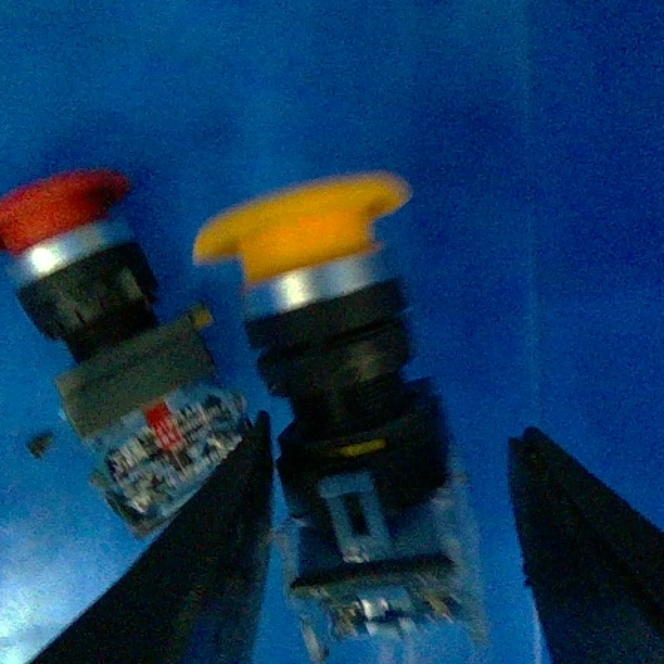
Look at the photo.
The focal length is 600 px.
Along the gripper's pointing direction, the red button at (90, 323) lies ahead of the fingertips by 0.028 metres.
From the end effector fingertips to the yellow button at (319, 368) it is 0.018 metres.
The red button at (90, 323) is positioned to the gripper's left.
